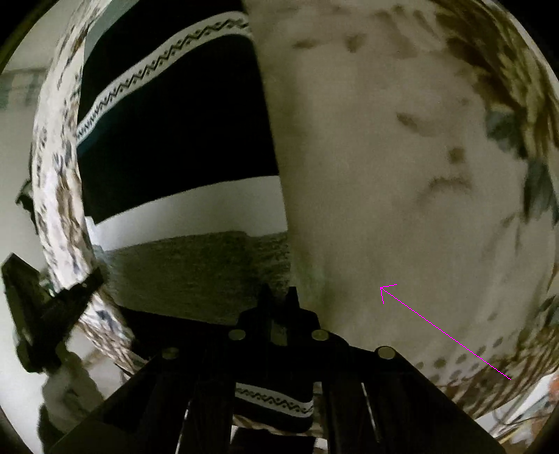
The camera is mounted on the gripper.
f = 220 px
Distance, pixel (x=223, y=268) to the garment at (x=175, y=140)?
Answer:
roughly 0.075 m
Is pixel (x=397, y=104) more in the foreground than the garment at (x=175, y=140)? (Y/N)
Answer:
Y
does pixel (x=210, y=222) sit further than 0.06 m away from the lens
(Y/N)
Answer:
Y
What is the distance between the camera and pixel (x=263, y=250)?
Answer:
roughly 0.108 m
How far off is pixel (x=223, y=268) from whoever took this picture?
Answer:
roughly 0.119 m
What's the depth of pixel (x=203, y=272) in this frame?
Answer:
roughly 0.123 m
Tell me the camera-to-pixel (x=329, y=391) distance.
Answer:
roughly 0.051 m
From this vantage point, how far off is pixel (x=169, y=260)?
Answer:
roughly 0.126 m
